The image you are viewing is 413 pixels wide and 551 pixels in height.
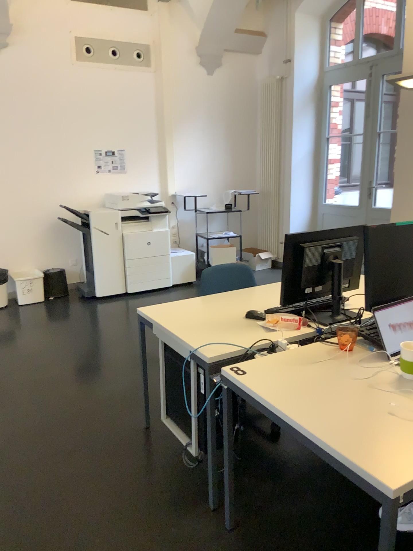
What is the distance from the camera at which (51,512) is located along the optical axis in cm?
205

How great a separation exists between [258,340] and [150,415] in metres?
1.01

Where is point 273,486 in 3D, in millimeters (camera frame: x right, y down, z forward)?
(321, 1028, 2170)

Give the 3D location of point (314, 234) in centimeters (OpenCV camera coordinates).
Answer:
(53, -17, 222)

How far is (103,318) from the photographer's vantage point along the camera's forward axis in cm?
464

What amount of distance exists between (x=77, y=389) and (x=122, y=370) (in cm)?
40

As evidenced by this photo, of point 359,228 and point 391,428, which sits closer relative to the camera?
point 391,428

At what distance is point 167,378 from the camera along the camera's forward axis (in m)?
2.38

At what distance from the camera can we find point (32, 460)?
7.86 ft

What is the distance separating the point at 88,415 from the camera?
2.82m

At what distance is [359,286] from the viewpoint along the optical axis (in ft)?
6.98

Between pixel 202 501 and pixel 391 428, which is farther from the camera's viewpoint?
pixel 202 501

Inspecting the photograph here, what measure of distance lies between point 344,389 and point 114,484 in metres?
1.27

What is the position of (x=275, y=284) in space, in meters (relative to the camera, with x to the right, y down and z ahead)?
(0.46, 0.10, 3.02)

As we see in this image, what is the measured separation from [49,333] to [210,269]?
2.00 m

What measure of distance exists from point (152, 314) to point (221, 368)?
0.69 m

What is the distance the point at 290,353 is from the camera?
192cm

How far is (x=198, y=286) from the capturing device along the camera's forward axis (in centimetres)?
293

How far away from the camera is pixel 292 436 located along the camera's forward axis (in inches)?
96.2

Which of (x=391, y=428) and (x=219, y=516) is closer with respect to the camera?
(x=391, y=428)

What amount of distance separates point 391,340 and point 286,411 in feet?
1.96
